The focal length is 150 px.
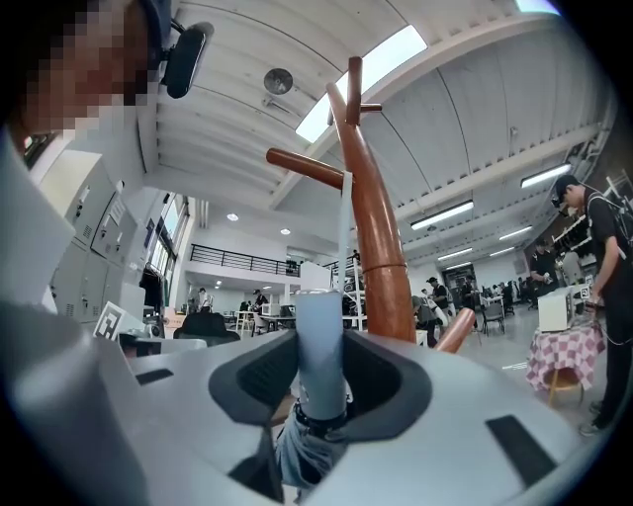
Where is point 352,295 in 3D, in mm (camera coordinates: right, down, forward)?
(589, 668, 2532)

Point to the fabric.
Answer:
(307, 450)

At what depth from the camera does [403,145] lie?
1.426 metres

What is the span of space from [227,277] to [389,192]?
5.820 m

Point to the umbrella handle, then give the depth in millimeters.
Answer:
(319, 346), 82 millimeters

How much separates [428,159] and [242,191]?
107.52 inches

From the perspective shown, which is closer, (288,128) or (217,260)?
(288,128)

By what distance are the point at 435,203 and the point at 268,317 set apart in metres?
3.874

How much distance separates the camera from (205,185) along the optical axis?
1.750m

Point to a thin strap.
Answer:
[344, 228]

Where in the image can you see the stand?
(381, 247)

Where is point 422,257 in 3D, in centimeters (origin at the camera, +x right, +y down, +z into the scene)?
(338.5, 2.1, 430.9)

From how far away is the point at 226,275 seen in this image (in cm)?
518.3

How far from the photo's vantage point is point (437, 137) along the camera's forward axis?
1.224 meters

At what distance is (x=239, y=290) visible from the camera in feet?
18.151

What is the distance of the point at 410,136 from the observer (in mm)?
1296

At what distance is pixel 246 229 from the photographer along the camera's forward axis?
5.426 meters

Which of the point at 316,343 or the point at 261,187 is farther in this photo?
the point at 261,187

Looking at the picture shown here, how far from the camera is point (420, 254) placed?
4280 mm

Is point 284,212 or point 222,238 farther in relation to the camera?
point 222,238

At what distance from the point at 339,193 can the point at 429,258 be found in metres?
3.870
